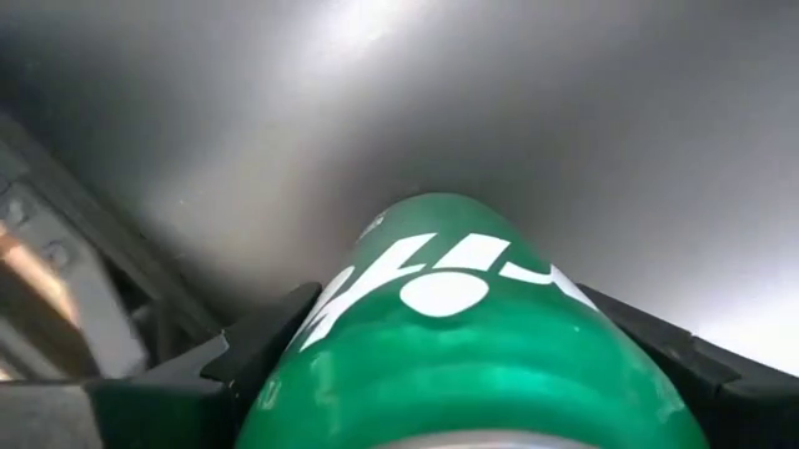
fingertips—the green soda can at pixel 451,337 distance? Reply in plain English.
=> The distance from the fingertips to the green soda can at pixel 451,337 is 5.6 centimetres.
